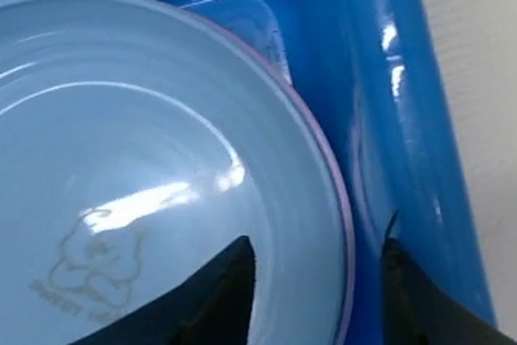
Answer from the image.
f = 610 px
> how far in front of the tool tip is the light blue plate near 62,147, along the approach
A rough figure will do.
8 cm
> Is the light blue plate near 62,147 located on the left relative to the gripper in this image?
yep
